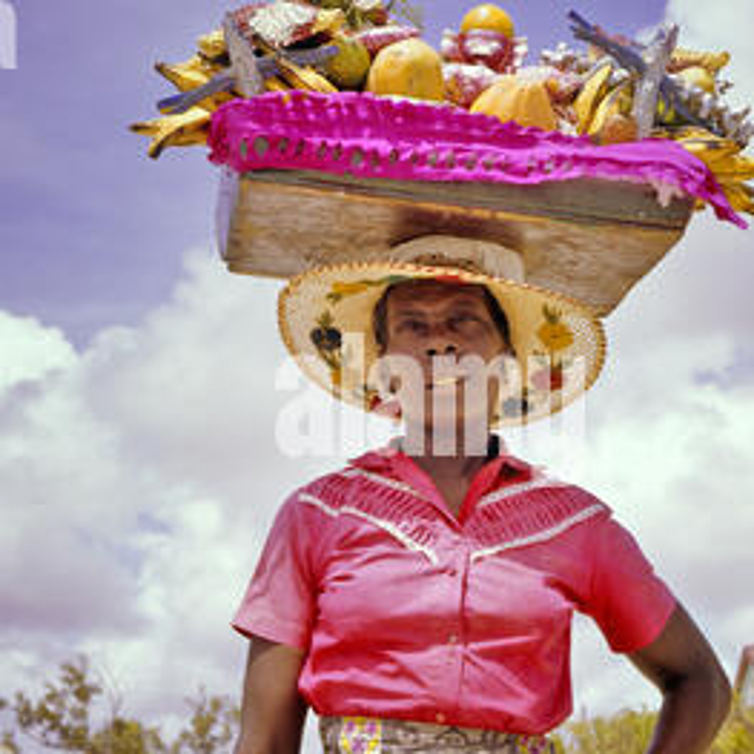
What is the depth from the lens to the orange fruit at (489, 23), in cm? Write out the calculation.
Edge pixels: (459, 25), (514, 30)
Physical size parallel to the image plane ≈ 11.2 cm
Size in pixels = sqrt((514 - 459)^2 + (30 - 25)^2) = 55 px
Focal length ≈ 1310 px
Distance = focal length * physical size / size in pixels = 1310 * 11.2 / 55 = 266.8 cm
